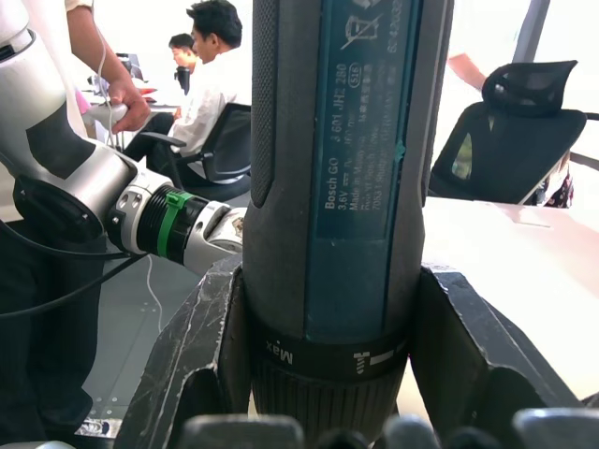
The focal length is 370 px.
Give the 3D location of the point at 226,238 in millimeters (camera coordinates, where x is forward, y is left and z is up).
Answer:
(262, 55, -13)

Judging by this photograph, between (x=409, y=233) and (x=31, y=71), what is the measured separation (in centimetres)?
26.8

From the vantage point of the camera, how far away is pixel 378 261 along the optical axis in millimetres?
66

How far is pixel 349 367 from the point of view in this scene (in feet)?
0.235

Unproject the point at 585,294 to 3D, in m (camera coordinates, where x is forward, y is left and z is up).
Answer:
(0.417, -0.324, -0.084)

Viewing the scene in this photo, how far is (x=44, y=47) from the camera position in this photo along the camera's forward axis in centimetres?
23.9

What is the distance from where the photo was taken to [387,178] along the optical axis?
0.062 metres

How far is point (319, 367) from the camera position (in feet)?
0.234

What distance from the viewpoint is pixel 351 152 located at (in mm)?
60

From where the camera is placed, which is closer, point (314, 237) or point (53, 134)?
point (314, 237)

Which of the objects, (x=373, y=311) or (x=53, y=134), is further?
(x=53, y=134)

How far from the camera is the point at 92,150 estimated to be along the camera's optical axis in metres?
0.277

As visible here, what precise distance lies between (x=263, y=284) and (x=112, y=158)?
26.2 cm

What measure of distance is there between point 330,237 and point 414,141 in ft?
0.071

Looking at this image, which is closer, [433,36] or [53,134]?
[433,36]

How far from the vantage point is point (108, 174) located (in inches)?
10.88

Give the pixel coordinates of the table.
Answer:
[505, 271]
